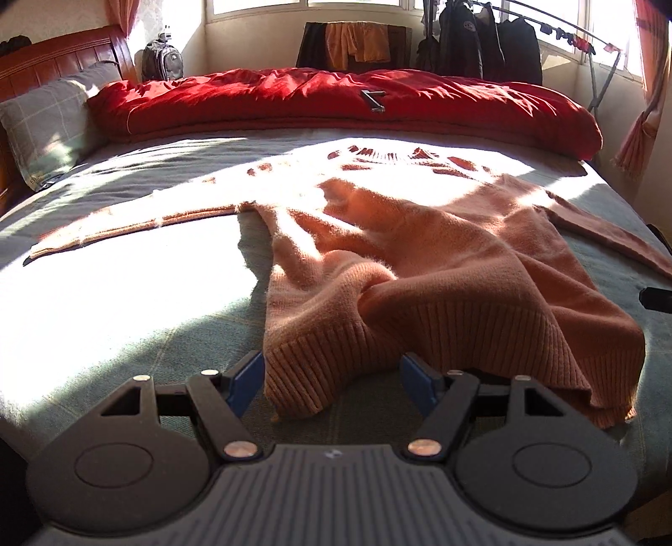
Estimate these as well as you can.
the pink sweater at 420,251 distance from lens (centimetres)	31
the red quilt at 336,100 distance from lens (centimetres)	75
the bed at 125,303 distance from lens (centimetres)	29
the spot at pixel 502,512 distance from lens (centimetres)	4
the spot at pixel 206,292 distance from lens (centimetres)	30
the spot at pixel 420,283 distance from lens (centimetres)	23
